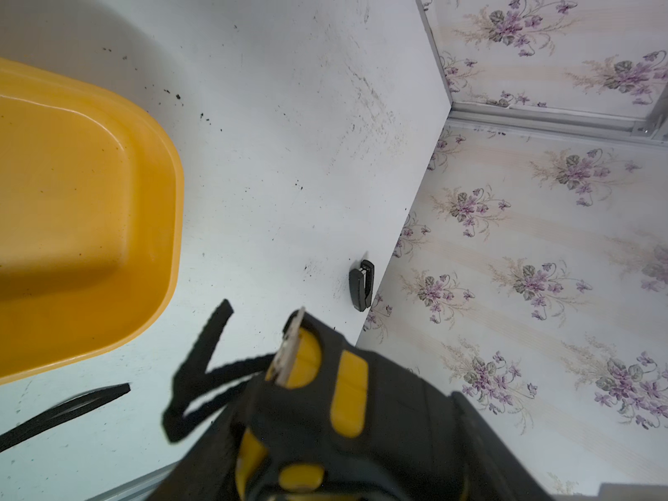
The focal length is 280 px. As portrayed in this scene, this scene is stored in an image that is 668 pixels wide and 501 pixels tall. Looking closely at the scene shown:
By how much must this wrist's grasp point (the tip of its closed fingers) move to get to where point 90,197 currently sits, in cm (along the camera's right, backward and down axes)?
(-19.1, -13.2, -8.8)

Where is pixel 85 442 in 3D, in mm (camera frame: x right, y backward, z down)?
(-239, -292, 175)

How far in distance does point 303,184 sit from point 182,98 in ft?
0.54

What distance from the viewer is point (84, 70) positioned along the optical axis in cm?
20.3

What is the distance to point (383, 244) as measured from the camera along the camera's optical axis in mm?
618

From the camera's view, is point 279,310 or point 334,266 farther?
point 334,266

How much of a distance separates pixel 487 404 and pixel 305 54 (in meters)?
0.69

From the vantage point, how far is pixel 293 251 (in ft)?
1.36

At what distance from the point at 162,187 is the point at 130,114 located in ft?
0.16

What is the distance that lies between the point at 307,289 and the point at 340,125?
243 mm

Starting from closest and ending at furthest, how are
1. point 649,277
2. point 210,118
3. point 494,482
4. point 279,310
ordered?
point 494,482, point 210,118, point 279,310, point 649,277

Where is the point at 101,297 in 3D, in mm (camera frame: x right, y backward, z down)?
(-189, -244, 36)

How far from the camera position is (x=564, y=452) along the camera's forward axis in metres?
0.50

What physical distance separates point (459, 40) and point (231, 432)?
65.4 centimetres

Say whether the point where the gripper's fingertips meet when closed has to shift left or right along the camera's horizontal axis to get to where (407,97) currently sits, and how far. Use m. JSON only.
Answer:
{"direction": "right", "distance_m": 0.128}

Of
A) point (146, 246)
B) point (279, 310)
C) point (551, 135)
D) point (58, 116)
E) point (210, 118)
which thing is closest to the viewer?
point (58, 116)

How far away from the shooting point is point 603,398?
48.4 centimetres

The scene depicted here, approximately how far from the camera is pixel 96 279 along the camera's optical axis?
247mm

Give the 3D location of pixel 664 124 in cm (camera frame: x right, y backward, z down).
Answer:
(56.6, -43.8, -20.2)

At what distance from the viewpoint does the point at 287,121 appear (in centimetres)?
33.2

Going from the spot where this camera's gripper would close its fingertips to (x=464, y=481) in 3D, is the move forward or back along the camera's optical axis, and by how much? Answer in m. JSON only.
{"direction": "back", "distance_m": 0.030}

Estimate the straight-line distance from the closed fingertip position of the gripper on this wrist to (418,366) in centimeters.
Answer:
65.1

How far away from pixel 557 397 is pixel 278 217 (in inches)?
24.13

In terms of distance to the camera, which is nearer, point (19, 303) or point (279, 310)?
point (19, 303)

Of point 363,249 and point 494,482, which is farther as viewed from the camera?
point 363,249

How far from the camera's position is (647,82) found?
41.8 centimetres

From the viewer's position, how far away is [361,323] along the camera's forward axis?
2.209 ft
